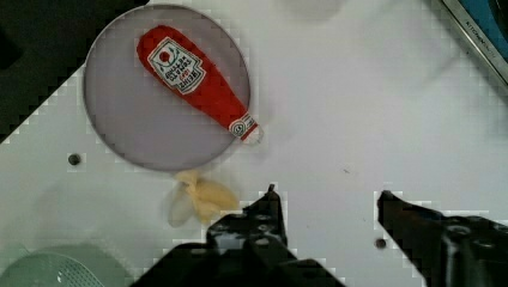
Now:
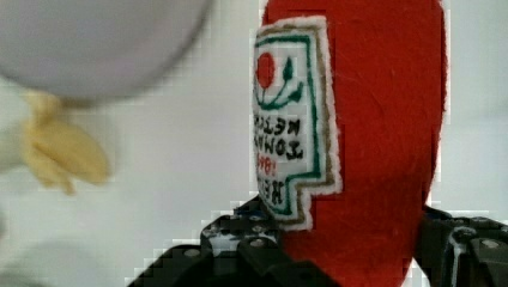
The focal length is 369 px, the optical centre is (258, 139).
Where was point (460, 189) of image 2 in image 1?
[318, 114]
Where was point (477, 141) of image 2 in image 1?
[317, 85]
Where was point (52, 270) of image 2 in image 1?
[129, 248]
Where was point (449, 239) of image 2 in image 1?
on the gripper
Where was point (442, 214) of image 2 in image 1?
on the gripper
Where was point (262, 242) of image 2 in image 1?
on the gripper
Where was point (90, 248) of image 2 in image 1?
[143, 228]
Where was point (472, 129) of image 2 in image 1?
[312, 80]
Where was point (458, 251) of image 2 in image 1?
on the gripper
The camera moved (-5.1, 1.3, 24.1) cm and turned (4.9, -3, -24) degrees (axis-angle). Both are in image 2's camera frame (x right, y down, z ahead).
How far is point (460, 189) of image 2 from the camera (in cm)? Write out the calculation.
In image 1: (318, 114)
Lens distortion: small
Corrected for the turn = (318, 114) rotated by (-4.9, 3, 24) degrees = (336, 175)
Disparity in x = 336 − 460 = -124 px
Pixels from centre = 336 − 258 = 78 px
Depth = (focal length × move right − pixels from centre × move ahead) ÷ disparity = (369 × (-5.1) − 78 × 24.1) ÷ (-124) = (-1881.9 − 1879.8) ÷ (-124) = -3761.7 ÷ (-124) = 30.3 cm
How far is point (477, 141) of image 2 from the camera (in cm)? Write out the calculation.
In image 1: (317, 85)
Lens distortion: small
Corrected for the turn = (317, 85) rotated by (-4.9, 3, 24) degrees = (347, 148)
Disparity in x = 347 − 477 = -130 px
Pixels from centre = 347 − 258 = 89 px
Depth = (focal length × move right − pixels from centre × move ahead) ÷ disparity = (369 × (-5.1) − 89 × 24.1) ÷ (-130) = (-1881.9 − 2144.9) ÷ (-130) = -4026.8 ÷ (-130) = 31.0 cm
